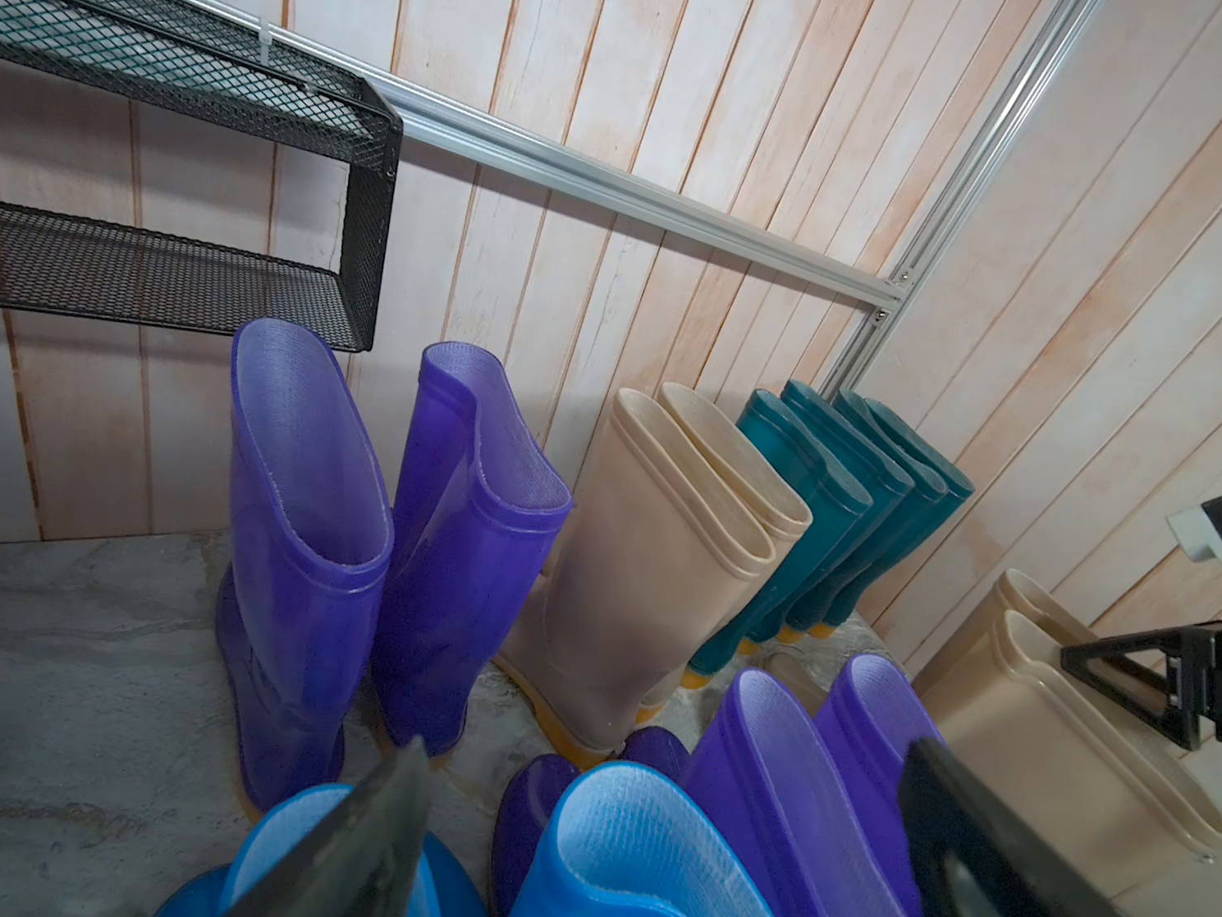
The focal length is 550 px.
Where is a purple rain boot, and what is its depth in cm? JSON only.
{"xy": [484, 499], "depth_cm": 27.0}
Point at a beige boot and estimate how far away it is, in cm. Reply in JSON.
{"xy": [659, 561], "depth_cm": 36.1}
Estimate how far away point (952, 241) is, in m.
0.79
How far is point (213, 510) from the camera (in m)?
0.51
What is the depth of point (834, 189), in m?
0.68
